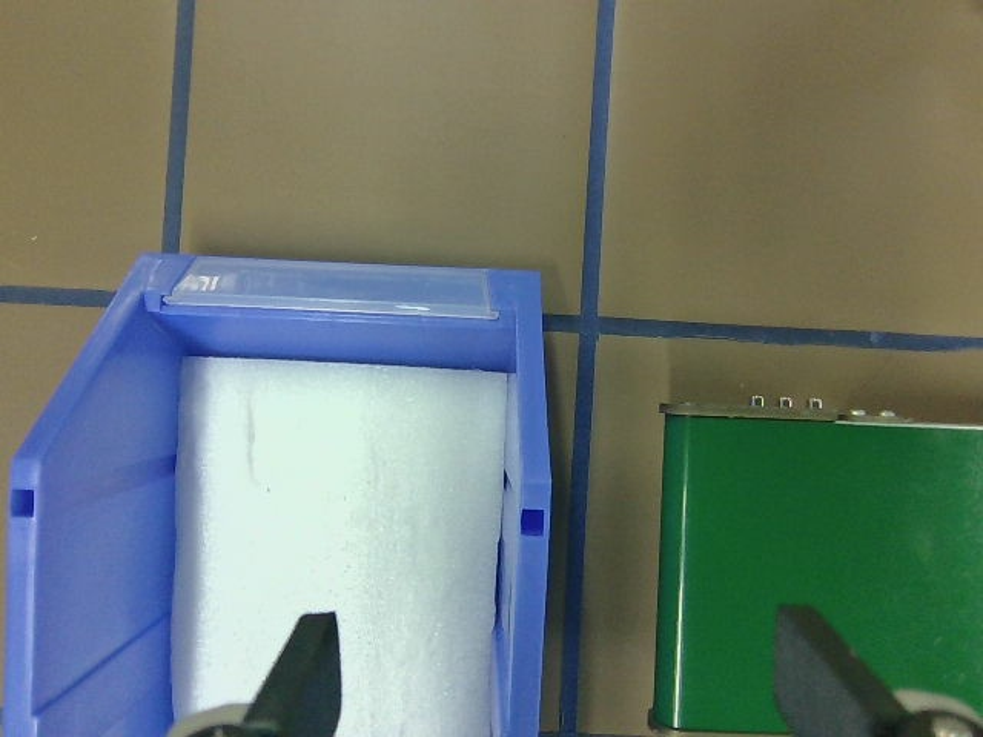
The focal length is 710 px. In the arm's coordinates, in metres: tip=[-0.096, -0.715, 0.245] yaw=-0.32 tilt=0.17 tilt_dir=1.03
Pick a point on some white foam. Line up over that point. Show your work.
White foam: at (340, 484)
Spot straight below the gripper: (520, 537)
Error right in the image ≈ -0.088 m
Error up in the image ≈ 0.011 m
Image right, in the arm's axes = (cos(yaw), sin(yaw)) = (cos(-0.32), sin(-0.32)) = (0.949, -0.315)
Image up, in the arm's axes = (-sin(yaw), cos(yaw)) = (0.315, 0.949)
Move = error right * image right + error up * image up = -0.088 * (0.949, -0.315) + 0.011 * (0.315, 0.949) = (-0.080, 0.038) m
Goal = tip + move = (-0.096, -0.715) + (-0.080, 0.038) = (-0.176, -0.677) m
Distance to move = sqrt((-0.080)^2 + 0.038^2) = 0.089 m
Lined up before the move (within 0.02 m)? 0.089 >= 0.02, so no
